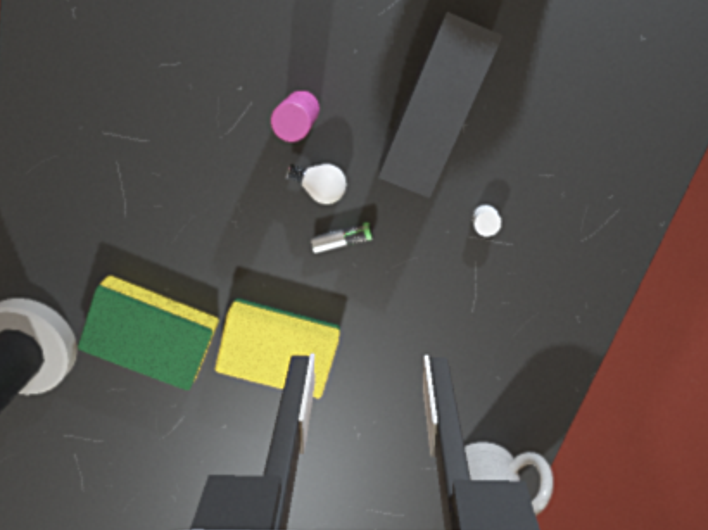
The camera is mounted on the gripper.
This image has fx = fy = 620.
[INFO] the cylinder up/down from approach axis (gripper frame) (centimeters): 2.7 up
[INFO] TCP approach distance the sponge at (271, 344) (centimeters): 29.6
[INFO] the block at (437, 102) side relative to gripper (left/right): right
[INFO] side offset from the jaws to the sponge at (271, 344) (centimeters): 8.8 to the left
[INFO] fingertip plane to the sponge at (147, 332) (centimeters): 30.0
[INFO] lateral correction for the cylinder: left
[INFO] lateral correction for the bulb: left
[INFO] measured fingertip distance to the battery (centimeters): 32.1
